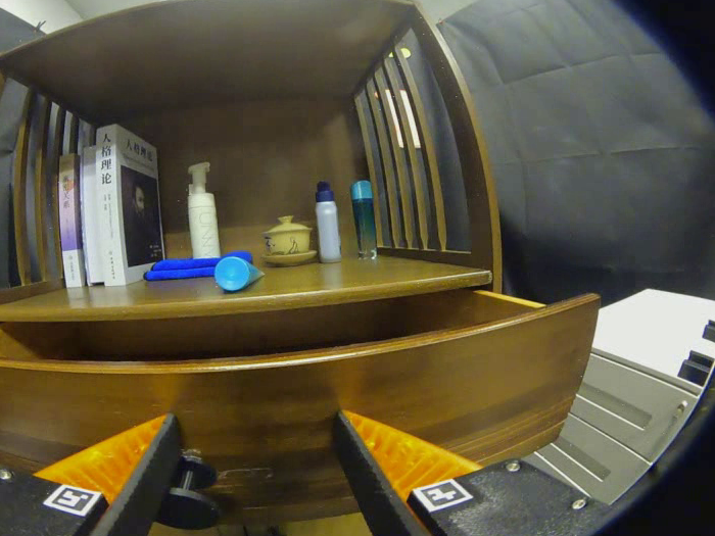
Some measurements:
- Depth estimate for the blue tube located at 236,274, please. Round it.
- 27 cm
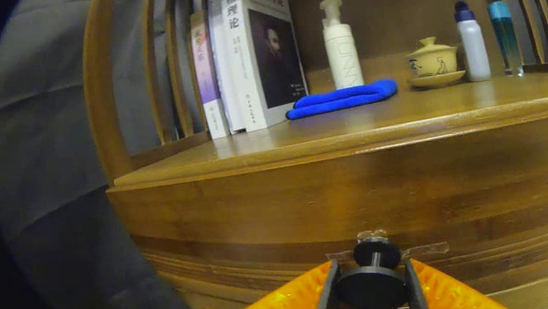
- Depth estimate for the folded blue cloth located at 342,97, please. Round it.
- 46 cm
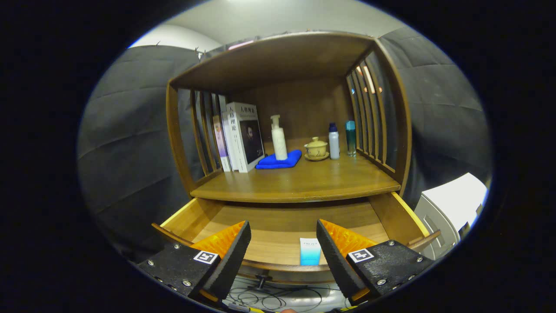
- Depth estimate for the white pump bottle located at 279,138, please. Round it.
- 49 cm
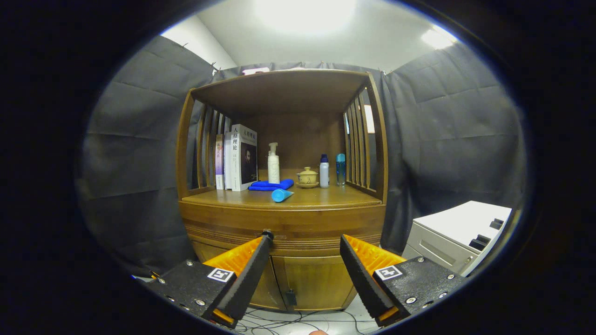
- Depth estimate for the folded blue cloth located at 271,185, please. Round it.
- 52 cm
